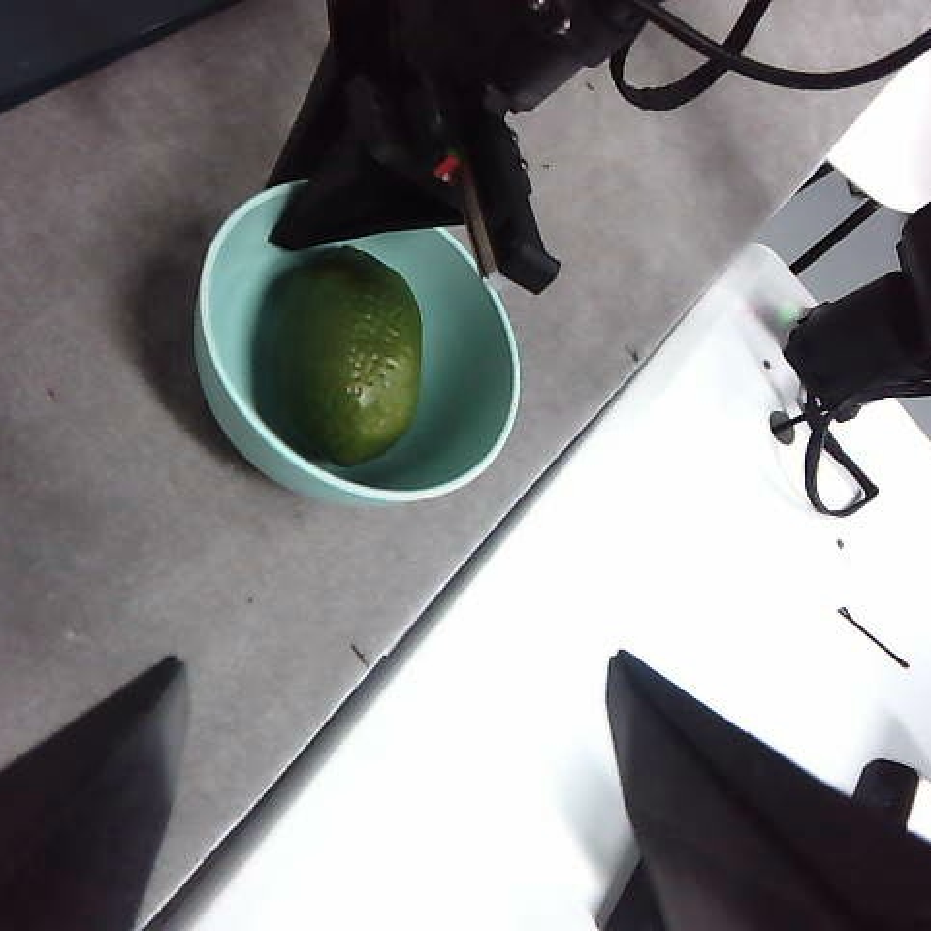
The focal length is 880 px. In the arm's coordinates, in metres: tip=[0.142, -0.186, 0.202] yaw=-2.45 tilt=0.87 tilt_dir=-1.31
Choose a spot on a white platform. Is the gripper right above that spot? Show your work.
White platform: pixel (466, 809)
Where the gripper would land: (143, 773)
Error right in the picture ≈ 0.119 m
Error up in the picture ≈ -0.009 m
Picture right, in the arm's axes = (cos(yaw), sin(yaw)) = (cos(-2.45), sin(-2.45)) = (-0.770, -0.638)
Picture up, in the arm's axes = (-sin(yaw), cos(yaw)) = (0.638, -0.770)
Move = error right * picture right + error up * picture up = 0.119 * (-0.770, -0.638) + (-0.009) * (0.638, -0.770) = (-0.097, -0.069) m
Goal = tip + move = (0.142, -0.186) + (-0.097, -0.069) = (0.045, -0.255) m
Length of the move = sqrt((-0.097)^2 + (-0.069)^2) = 0.119 m
Lined up (within 0.02 m)? 0.119 >= 0.02, so no
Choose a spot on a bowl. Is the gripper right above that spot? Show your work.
Bowl: pixel (452, 441)
Where the gripper would land: (143, 773)
Error right in the picture ≈ 0.092 m
Error up in the picture ≈ 0.116 m
Picture right, in the arm's axes = (cos(yaw), sin(yaw)) = (cos(-2.45), sin(-2.45)) = (-0.770, -0.638)
Picture up, in the arm's axes = (-sin(yaw), cos(yaw)) = (0.638, -0.770)
Move = error right * picture right + error up * picture up = 0.092 * (-0.770, -0.638) + 0.116 * (0.638, -0.770) = (0.003, -0.148) m
Goal = tip + move = (0.142, -0.186) + (0.003, -0.148) = (0.145, -0.334) m
Length of the move = sqrt(0.003^2 + (-0.148)^2) = 0.148 m
Lined up (within 0.02 m)? 0.148 >= 0.02, so no
